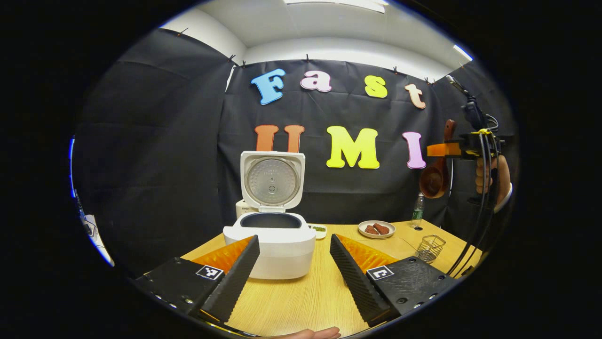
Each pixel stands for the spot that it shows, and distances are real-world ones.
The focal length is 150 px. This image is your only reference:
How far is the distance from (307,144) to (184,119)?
76.5cm

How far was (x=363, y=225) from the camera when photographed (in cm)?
69.6

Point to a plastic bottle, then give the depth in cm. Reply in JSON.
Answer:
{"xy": [418, 212], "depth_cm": 57.9}

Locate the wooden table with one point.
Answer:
[311,297]

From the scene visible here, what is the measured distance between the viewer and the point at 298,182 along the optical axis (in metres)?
0.53

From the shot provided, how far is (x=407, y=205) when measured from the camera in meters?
0.82

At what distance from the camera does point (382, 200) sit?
84.6 centimetres

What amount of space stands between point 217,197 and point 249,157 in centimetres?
57.2

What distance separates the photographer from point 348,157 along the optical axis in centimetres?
89.1

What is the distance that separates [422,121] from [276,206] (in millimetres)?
1187

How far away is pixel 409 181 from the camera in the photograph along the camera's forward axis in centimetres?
81.6

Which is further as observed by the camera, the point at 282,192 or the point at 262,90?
the point at 262,90

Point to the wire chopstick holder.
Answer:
(430,247)

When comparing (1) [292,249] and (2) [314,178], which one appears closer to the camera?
(1) [292,249]

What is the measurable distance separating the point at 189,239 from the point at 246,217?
0.58 meters

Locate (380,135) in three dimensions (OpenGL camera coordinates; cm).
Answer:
(52.6, 27.0, -86.5)

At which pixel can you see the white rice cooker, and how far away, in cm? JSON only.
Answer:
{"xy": [272, 245], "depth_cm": 27.3}

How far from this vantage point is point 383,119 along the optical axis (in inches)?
33.85

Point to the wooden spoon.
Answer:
(435,178)

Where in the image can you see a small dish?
[318,230]

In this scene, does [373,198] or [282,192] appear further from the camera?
[373,198]

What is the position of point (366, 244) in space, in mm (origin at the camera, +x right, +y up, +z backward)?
(274, -344, -515)

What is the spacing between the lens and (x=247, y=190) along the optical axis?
51.1 centimetres
